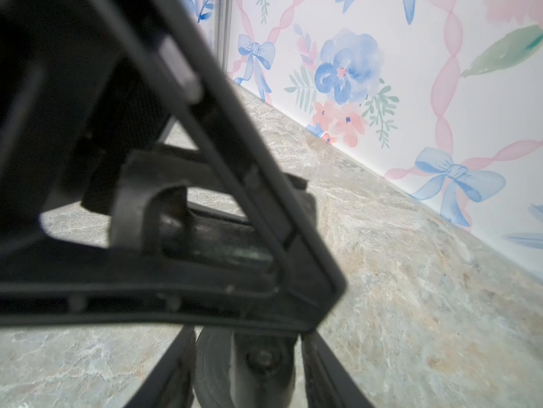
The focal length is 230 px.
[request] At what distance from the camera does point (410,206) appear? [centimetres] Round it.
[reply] 52 centimetres.
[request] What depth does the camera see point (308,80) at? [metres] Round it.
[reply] It's roughly 0.61 metres from the lens.
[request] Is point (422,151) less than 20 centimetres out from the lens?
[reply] no
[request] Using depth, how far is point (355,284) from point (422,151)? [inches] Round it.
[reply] Approximately 13 inches.
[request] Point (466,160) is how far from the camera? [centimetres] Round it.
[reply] Roughly 48 centimetres from the viewpoint.
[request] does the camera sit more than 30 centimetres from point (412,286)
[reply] yes
